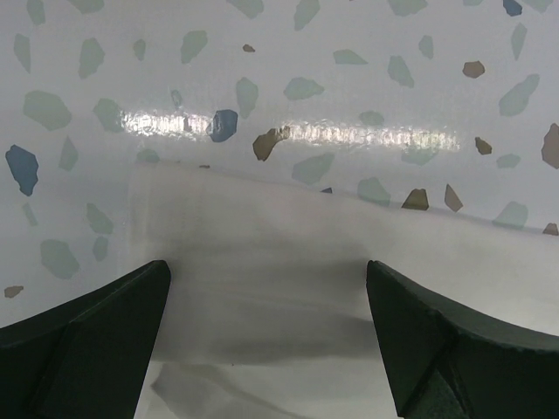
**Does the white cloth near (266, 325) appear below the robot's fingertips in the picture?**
yes

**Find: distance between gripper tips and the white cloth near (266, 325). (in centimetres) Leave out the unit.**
3.3

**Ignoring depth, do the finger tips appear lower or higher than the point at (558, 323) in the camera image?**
higher

